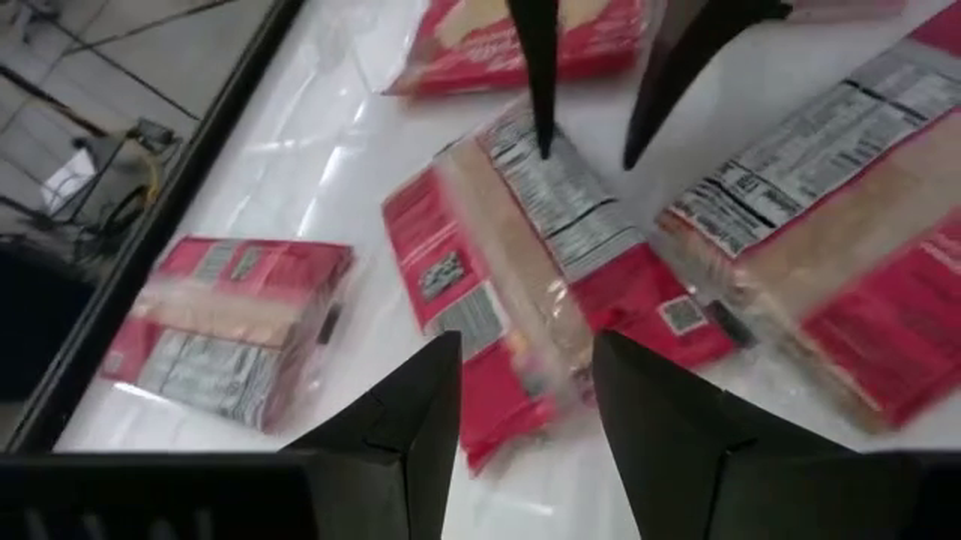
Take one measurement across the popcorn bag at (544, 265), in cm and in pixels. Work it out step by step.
Physical size ≈ 9.9 cm
Endpoints: (421, 323), (630, 225)
Apparent size = √((630 − 421)² + (323 − 225)²) = 231 px
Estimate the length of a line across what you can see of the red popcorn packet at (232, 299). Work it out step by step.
Physical size ≈ 10.1 cm
Endpoints: (194, 406), (253, 241)
Apparent size = √((253 − 194)² + (406 − 241)²) = 175 px
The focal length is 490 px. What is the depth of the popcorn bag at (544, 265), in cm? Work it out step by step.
Distance = focal length × physical size ÷ apparent size = 490 × 9.9 ÷ 231 = 21.0 cm
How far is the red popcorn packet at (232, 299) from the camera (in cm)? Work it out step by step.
Distance = focal length × physical size ÷ apparent size = 490 × 10.1 ÷ 175 = 28.3 cm
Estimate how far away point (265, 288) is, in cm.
26.8
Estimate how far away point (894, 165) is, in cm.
16.3
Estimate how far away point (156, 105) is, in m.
2.98
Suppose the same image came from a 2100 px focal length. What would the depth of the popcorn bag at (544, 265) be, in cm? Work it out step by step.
Distance = focal length × physical size ÷ apparent size = 2100 × 9.9 ÷ 231 = 90.0 cm
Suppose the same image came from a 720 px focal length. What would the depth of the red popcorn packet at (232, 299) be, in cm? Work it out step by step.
Distance = focal length × physical size ÷ apparent size = 720 × 10.1 ÷ 175 = 41.6 cm
